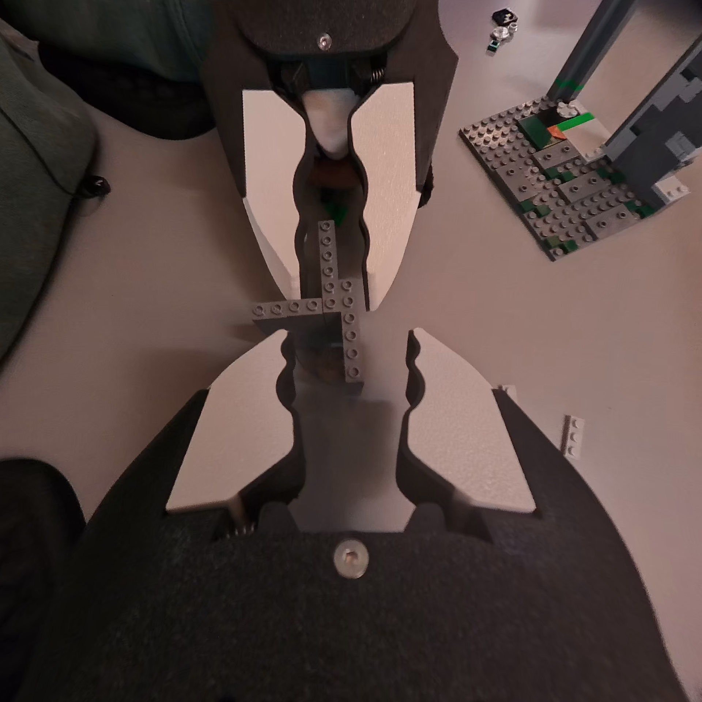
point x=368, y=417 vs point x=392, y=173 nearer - Point x=392, y=173.
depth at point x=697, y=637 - 14.9cm.
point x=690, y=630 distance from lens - 15.0cm.
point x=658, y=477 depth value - 16.9cm.
